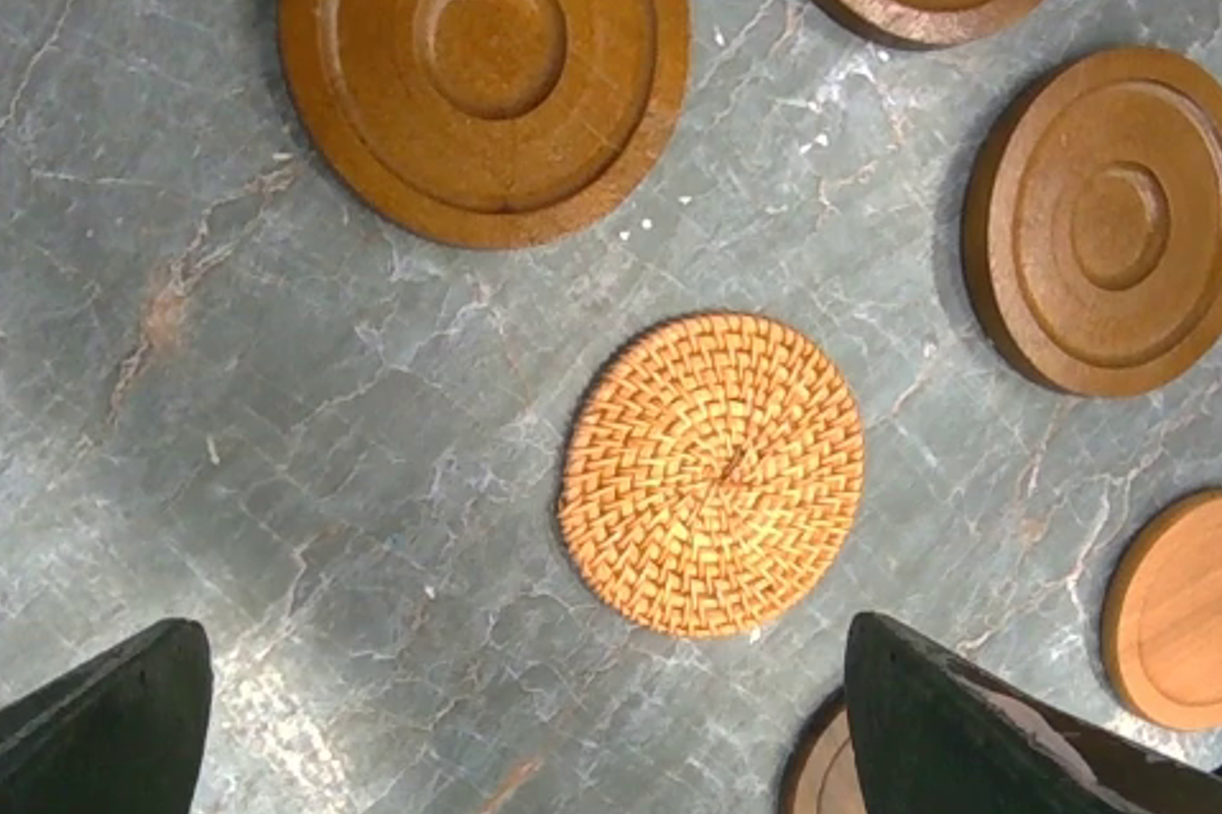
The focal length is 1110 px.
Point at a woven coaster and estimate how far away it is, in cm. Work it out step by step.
Location: (710, 473)
Opposite edges: (710, 312), (710, 636)
Size in the image = 636 − 312 = 324 px
Physical size ≈ 9.8 cm
Distance from the camera = focal length × physical size ÷ size in the image = 1110 × 9.8 ÷ 324 = 33.6 cm
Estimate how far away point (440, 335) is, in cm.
30.5
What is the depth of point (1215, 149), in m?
0.355
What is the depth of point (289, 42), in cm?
27.0
